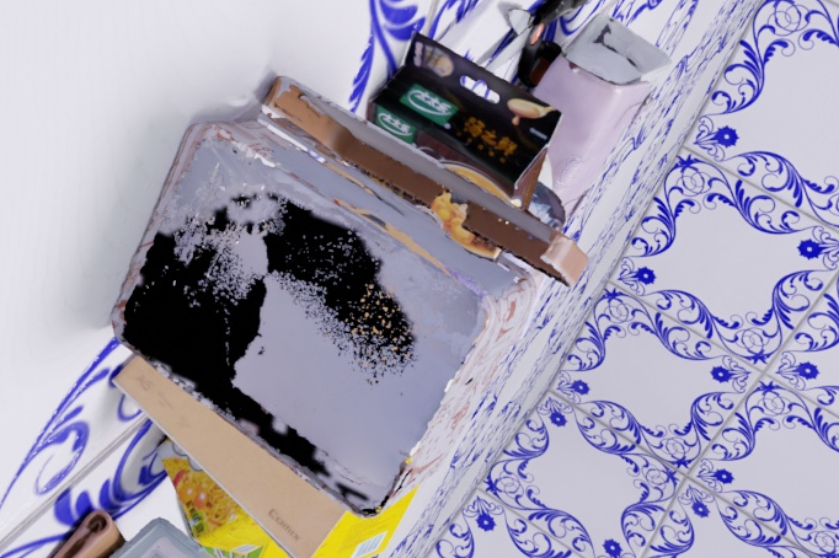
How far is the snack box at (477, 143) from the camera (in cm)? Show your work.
Edges: (370, 103), (564, 212)
Physical size ≈ 14.7 cm
Size in the image = √((564 - 370)² + (212 - 103)²) = 223 px
Focal length ≈ 1130 px
Depth = focal length · physical size / size in the image = 1130 · 14.7 / 223 = 74.5 cm
